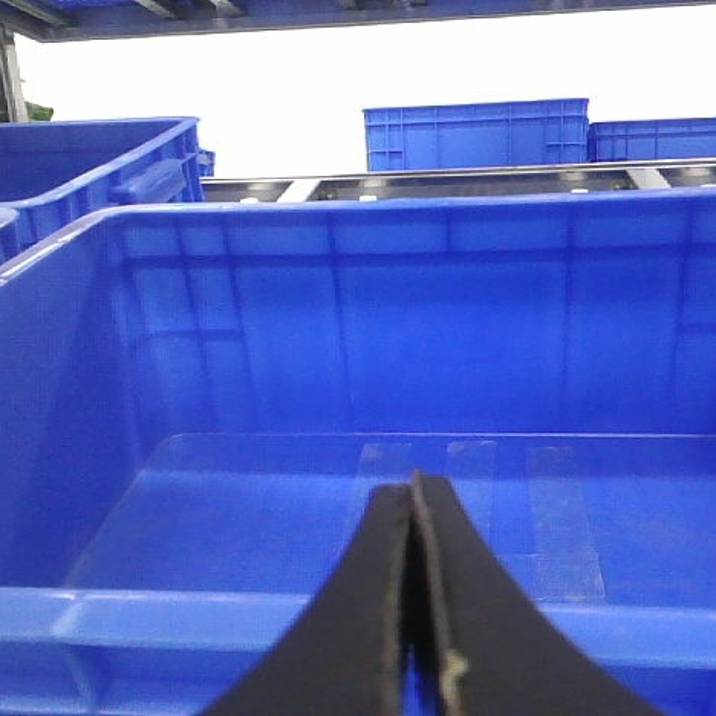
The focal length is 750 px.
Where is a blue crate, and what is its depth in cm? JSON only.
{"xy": [513, 133], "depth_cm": 144.5}
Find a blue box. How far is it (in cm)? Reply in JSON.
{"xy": [699, 135], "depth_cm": 172.9}
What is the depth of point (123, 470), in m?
0.464
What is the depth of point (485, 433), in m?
0.496
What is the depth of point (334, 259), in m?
0.452
